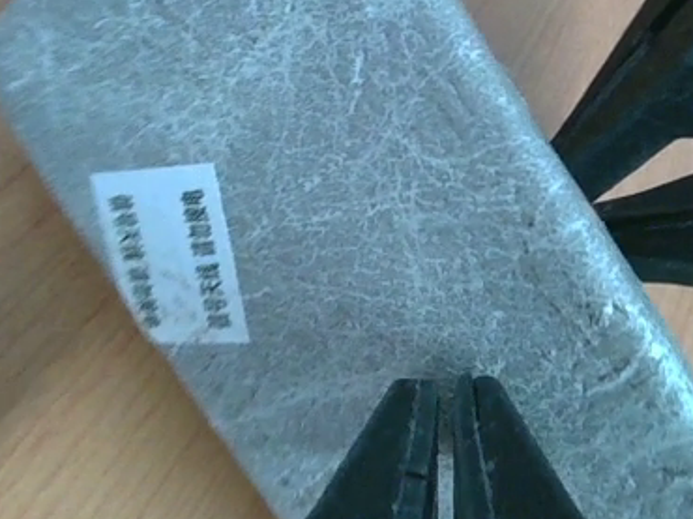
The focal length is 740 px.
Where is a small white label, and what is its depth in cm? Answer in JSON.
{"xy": [163, 220], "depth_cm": 10.9}
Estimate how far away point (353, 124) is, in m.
0.095
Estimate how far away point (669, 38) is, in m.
0.128
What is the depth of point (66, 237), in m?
0.130
